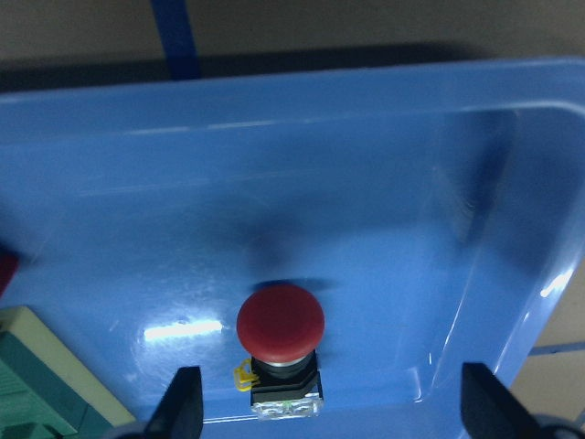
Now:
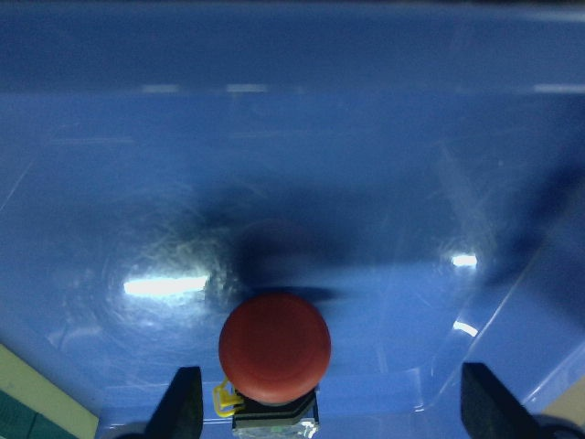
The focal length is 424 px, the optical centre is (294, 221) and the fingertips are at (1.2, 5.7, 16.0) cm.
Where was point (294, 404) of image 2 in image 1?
[300, 377]
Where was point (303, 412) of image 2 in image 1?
[308, 386]
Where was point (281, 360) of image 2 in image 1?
[284, 331]
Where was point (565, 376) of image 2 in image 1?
[524, 331]
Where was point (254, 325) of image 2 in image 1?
[262, 306]
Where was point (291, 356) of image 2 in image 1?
[291, 327]
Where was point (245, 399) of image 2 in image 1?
[259, 373]
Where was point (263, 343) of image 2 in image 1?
[270, 320]
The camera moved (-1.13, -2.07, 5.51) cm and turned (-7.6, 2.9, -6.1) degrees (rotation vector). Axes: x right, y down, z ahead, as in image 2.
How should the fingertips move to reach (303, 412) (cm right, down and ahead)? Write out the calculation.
In image 1: (308, 386)
Lens distortion: small
Without the rotation = (308, 386) rotated by (7.6, -2.9, 6.1) degrees = (272, 324)
Parallax in y = 324 - 412 = -88 px
Pixels from centre = 324 - 221 = 103 px
Depth = (focal length * move down - pixels from centre * move ahead) / parallax = (424 * (-2.07) - 103 * 5.51) / (-88) = (-877.68 - 567.53) / (-88) = -1445.21 / (-88) = 16.4 cm
Right of the camera = (x - centre x) * depth / focal length = (303 - 294) * 16.4 / 424 = 0.3 cm
Down from the camera = (y - centre y) * depth / focal length = (412 - 221) * 16.4 / 424 = 7.4 cm
Offset = (right, down, depth) - fingertips = (0.3, 7.4, 16.4) - (1.2, 5.7, 16.0) = (-0.9, 1.7, 0.4) cm
If I closed now, would that point be between the fingertips? maybe
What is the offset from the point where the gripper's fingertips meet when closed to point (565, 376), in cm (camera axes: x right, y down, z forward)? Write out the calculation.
In image 1: (524, 331)
Lens distortion: small
Without the rotation = (524, 331) rotated by (7.6, -2.9, 6.1) degrees = (482, 292)
Parallax in y = 292 - 376 = -84 px
Pixels from centre = 292 - 221 = 71 px
Depth = (focal length * move down - pixels from centre * move ahead) / parallax = (424 * (-2.07) - 71 * 5.51) / (-84) = (-877.68 - 391.21) / (-84) = -1268.89 / (-84) = 15.1 cm
Right of the camera = (x - centre x) * depth / focal length = (565 - 294) * 15.1 / 424 = 9.7 cm
Down from the camera = (y - centre y) * depth / focal length = (376 - 221) * 15.1 / 424 = 5.5 cm
Offset = (right, down, depth) - fingertips = (9.7, 5.5, 15.1) - (1.2, 5.7, 16.0) = (8.5, -0.2, -0.9) cm
If I closed now, would that point be between the fingertips? no
